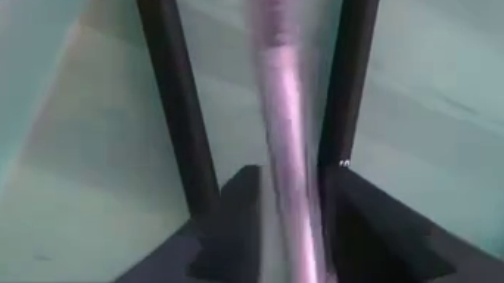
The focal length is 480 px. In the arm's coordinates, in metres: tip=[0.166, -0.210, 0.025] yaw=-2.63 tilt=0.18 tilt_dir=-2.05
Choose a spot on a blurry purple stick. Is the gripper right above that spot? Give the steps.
Blurry purple stick: pixel (280, 87)
Going straight down, the gripper lands at: (272, 136)
Gap right in the picture: about 0.002 m
Gap up in the picture: about 0.015 m
Picture right, in the arm's axes = (cos(yaw), sin(yaw)) = (cos(-2.63), sin(-2.63)) = (-0.872, -0.490)
Picture up, in the arm's axes = (-sin(yaw), cos(yaw)) = (0.490, -0.872)
Move = gap right * picture right + gap up * picture up = 0.002 * (-0.872, -0.490) + 0.015 * (0.490, -0.872) = (0.006, -0.014) m
New position = tip + move = (0.166, -0.210) + (0.006, -0.014) = (0.172, -0.224) m
Length of the move = sqrt(0.006^2 + (-0.014)^2) = 0.015 m
Lined up (within 0.02 m)? 0.015 < 0.02, so yes
